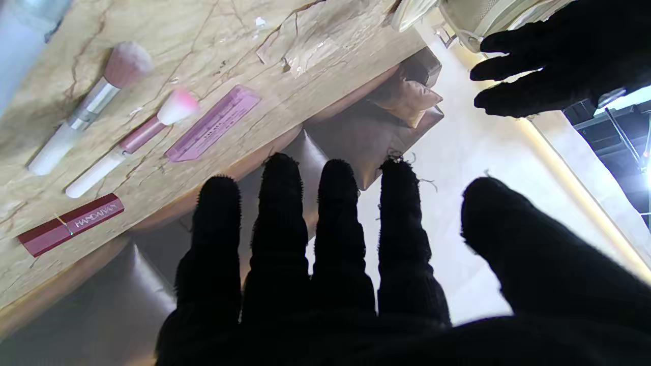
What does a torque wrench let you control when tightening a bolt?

It lets you control how much turning force is applied to the bolt.

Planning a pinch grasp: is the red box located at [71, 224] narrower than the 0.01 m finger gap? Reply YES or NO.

NO

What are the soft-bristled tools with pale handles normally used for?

Applying makeup powder or blush

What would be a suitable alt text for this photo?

Black-gloved fingers reach over a marble-patterned surface with makeup brushes and small packages on it.

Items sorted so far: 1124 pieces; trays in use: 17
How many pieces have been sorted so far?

So far, 1124 pieces have been sorted.

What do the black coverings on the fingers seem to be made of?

Knitted or woven fabric

